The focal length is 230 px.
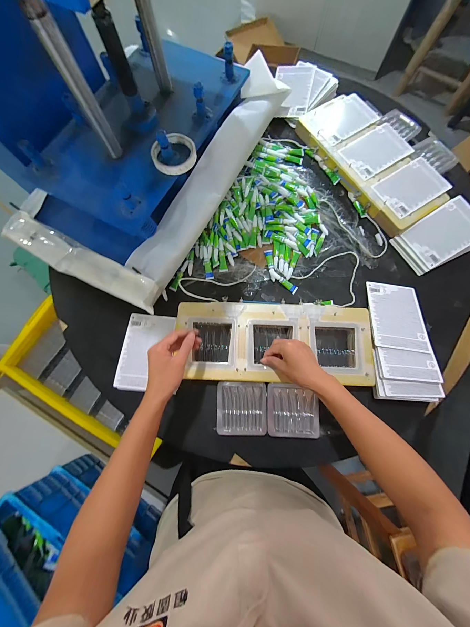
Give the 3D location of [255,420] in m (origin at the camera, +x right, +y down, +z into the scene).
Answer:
(0.043, 0.225, 0.474)

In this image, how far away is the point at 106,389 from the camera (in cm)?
52.3

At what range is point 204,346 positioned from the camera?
500 mm

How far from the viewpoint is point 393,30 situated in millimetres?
1522

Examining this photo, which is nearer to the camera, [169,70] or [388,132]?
[169,70]

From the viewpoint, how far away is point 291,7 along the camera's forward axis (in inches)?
63.88

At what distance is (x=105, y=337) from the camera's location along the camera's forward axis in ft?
1.74

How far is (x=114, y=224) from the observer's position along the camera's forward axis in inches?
18.02

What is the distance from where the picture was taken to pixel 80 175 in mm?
459

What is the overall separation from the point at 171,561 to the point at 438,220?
817mm

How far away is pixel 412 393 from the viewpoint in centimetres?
44.4

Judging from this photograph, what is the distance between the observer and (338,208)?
609 mm

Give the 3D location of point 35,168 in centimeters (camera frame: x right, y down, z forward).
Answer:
(-41.4, -30.1, 46.8)

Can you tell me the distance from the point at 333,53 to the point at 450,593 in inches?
106.75

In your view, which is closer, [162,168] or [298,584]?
[298,584]

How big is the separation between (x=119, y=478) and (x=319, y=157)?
828mm

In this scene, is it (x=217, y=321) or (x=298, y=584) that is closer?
(x=298, y=584)

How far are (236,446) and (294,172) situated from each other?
27.96 inches

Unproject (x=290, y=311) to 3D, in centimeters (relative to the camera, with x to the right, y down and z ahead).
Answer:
(12.5, -0.5, 50.5)

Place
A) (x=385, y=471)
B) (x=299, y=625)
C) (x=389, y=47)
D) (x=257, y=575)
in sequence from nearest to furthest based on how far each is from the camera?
1. (x=299, y=625)
2. (x=257, y=575)
3. (x=385, y=471)
4. (x=389, y=47)

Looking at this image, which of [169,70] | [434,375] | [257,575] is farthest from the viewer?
[169,70]

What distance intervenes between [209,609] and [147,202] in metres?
0.56

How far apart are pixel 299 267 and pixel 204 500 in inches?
20.41
